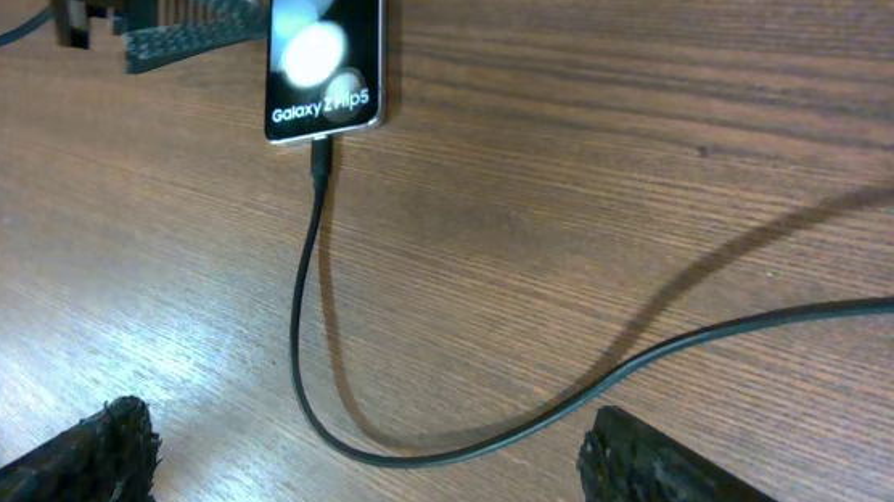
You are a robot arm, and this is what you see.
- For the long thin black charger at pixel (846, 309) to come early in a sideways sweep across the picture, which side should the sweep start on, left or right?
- right
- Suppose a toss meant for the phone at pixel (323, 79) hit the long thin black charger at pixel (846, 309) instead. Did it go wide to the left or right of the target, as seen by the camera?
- right
